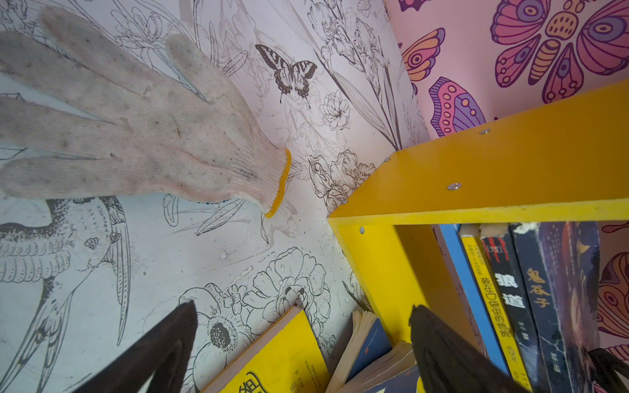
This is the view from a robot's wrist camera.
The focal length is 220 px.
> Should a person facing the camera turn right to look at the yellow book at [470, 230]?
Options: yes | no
no
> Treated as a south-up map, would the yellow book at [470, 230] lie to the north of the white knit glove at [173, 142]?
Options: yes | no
yes
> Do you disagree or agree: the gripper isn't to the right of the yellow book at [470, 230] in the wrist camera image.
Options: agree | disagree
agree
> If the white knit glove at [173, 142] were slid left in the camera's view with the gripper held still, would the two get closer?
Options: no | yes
no
